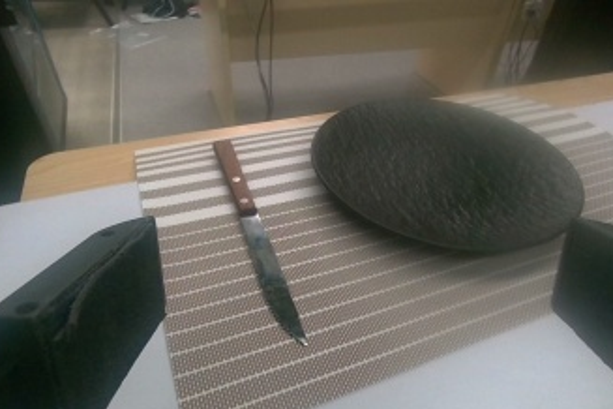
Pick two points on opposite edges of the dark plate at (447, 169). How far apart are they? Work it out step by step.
Real size ≈ 20.3 cm
Opposite edges: (313, 140), (582, 208)
Size in pixels = √((582 − 313)² + (208 − 140)²) = 277 px
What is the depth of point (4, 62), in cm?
103.9
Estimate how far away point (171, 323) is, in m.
0.225
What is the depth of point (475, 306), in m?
0.244
